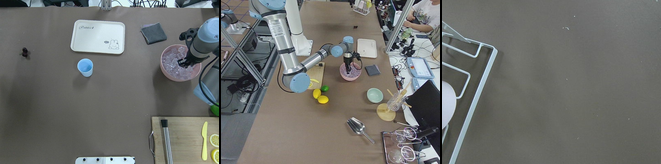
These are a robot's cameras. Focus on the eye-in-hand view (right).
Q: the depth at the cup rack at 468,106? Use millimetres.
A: 322
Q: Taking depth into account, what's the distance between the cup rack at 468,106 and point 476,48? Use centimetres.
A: 10.1
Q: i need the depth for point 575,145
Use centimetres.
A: 29.1
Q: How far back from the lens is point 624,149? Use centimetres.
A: 28.2
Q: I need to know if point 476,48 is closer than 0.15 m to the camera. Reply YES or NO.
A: NO.
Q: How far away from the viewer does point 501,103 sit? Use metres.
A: 0.318
